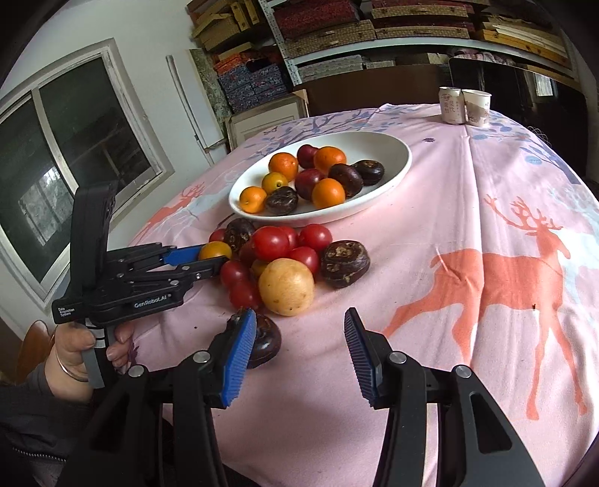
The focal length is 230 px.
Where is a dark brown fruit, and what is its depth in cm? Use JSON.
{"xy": [346, 261], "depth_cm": 17.1}
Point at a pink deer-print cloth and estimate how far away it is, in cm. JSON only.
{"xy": [483, 247], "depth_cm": 15.4}
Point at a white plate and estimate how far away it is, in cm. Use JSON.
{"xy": [381, 147], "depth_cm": 31.0}
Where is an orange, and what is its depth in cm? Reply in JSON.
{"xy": [327, 193], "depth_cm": 22.6}
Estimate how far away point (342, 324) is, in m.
0.15
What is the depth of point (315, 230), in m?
0.20
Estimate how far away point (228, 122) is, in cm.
144.1
